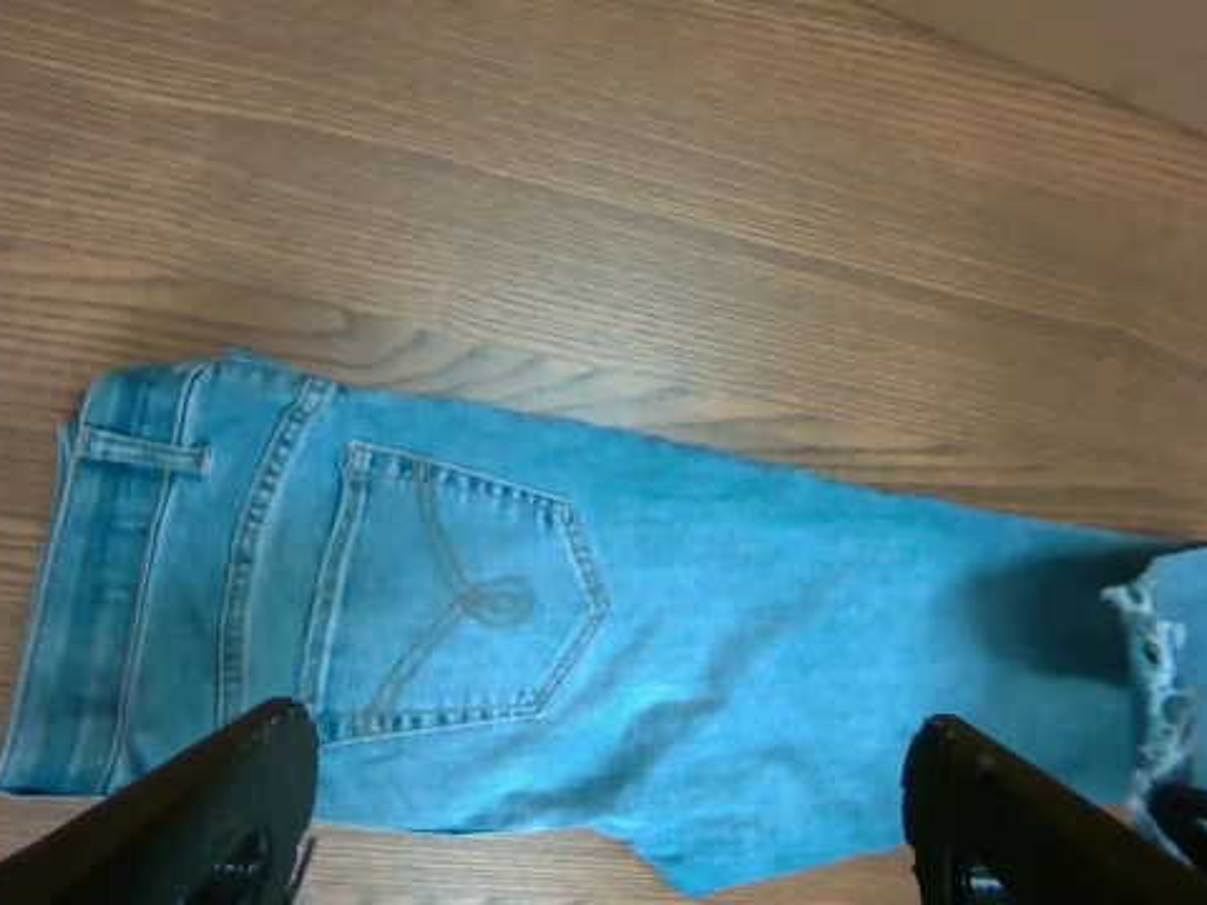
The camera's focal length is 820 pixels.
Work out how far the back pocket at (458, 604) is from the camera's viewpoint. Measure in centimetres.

42.0

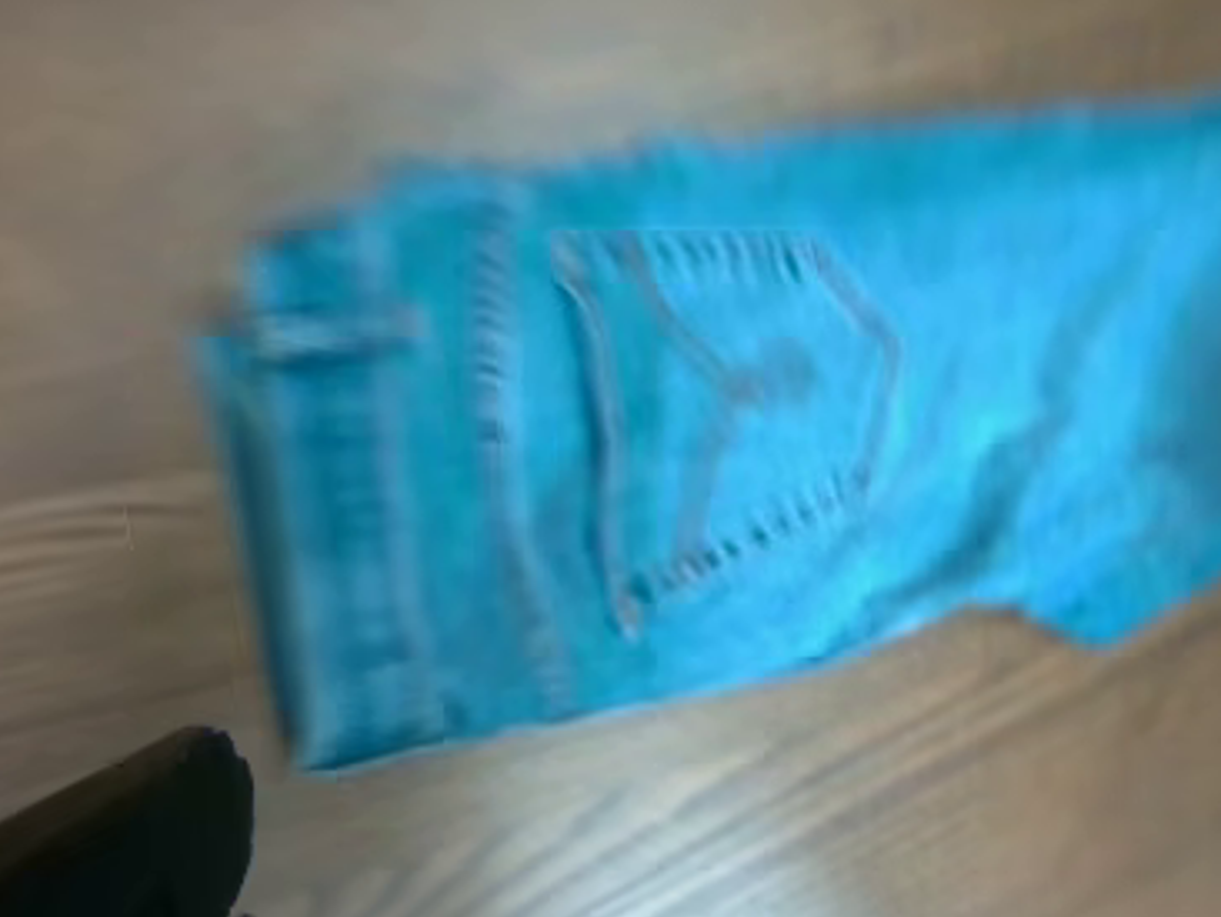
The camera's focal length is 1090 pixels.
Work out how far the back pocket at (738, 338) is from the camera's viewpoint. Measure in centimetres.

44.1

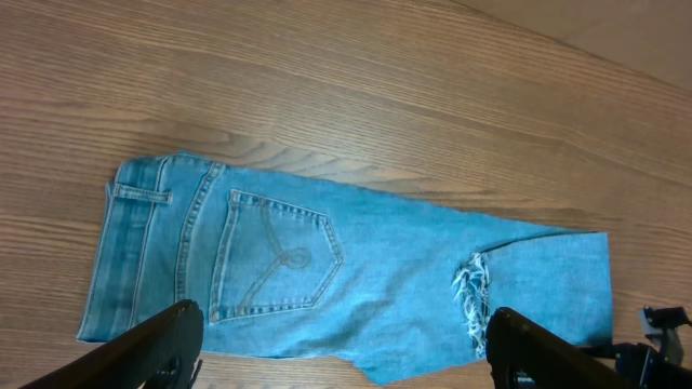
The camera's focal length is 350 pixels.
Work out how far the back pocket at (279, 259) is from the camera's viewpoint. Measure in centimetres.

42.1

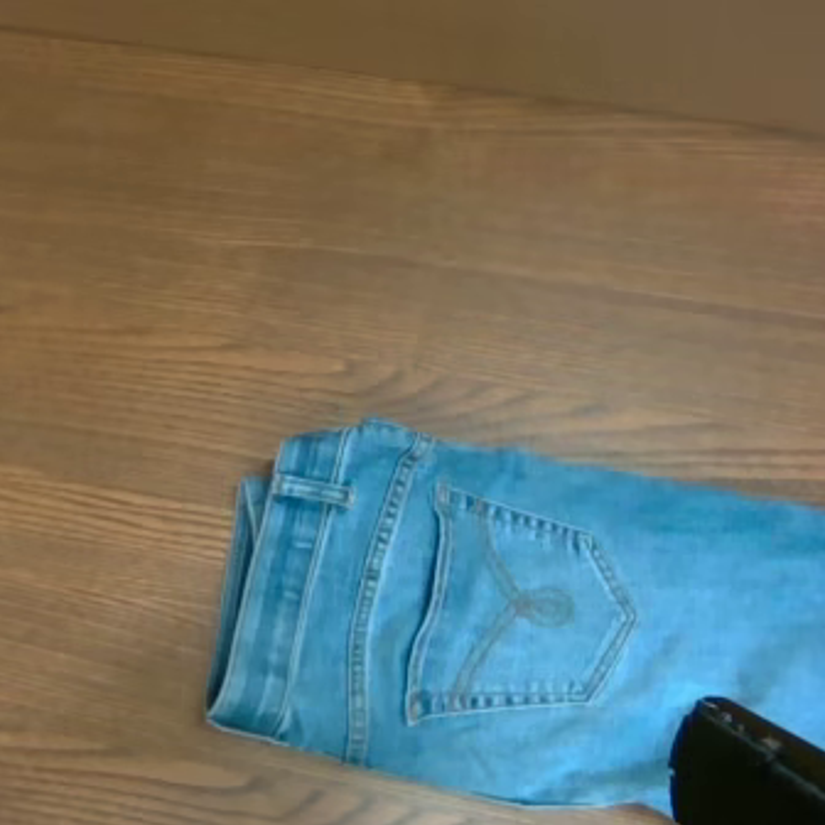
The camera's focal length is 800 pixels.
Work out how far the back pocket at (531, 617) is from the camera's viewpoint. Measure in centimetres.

50.5

